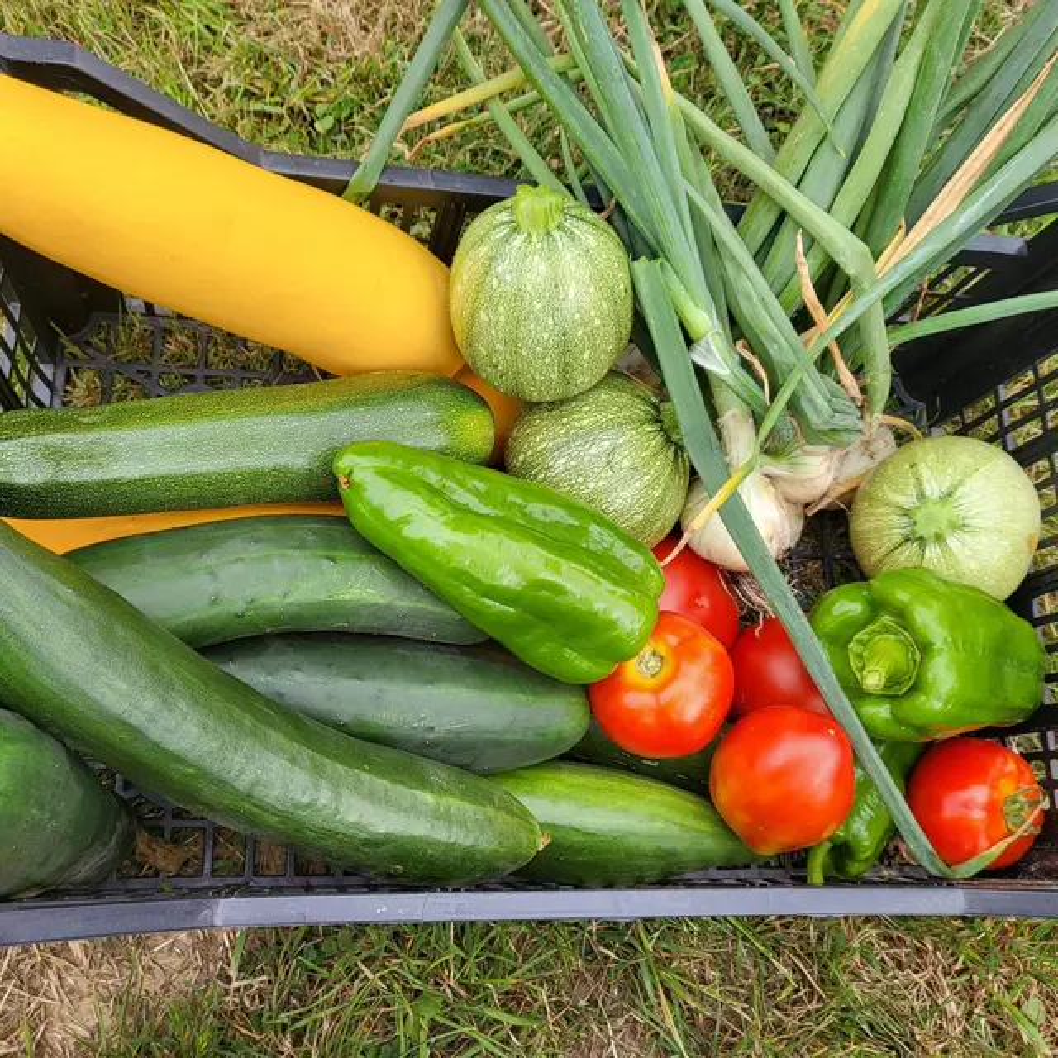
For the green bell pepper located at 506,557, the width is 6.8 centimetres.
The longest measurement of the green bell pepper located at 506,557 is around 16.0 centimetres.
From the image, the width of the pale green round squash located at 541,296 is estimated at 8.1 centimetres.
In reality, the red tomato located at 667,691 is 6.8 centimetres wide.
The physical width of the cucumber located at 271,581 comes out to 5.3 centimetres.
